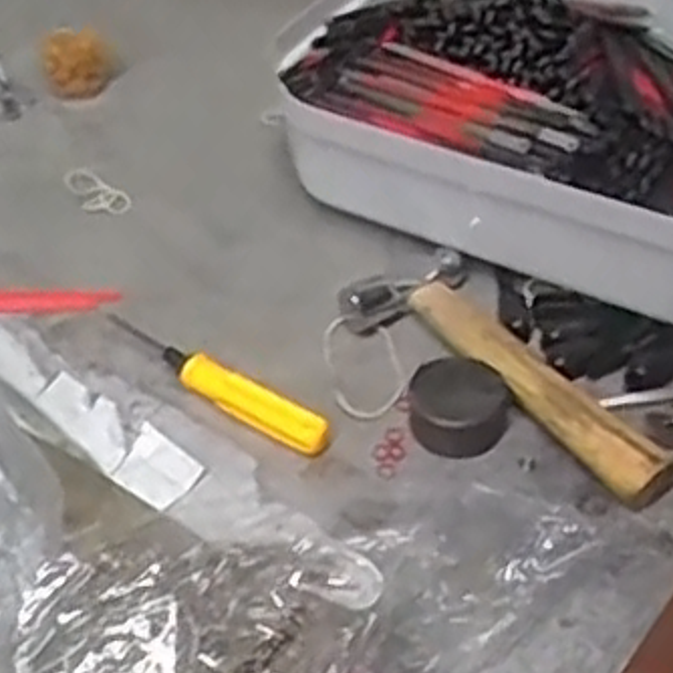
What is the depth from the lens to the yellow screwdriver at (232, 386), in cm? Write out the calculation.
Edges: (112, 320), (329, 434)
True size across the view ≈ 10.3 cm
Size in pixels = √((329 − 112)² + (434 − 320)²) = 245 px
Focal length ≈ 1170 px
Distance from the camera = focal length × true size ÷ size in pixels = 1170 × 10.3 ÷ 245 = 49.2 cm
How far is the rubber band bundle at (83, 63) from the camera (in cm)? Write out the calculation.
Edges: (41, 63), (117, 63)
True size across the view ≈ 4.3 cm
Size in pixels = 117 − 41 = 76 px
Distance from the camera = focal length × true size ÷ size in pixels = 1170 × 4.3 ÷ 76 = 66.2 cm
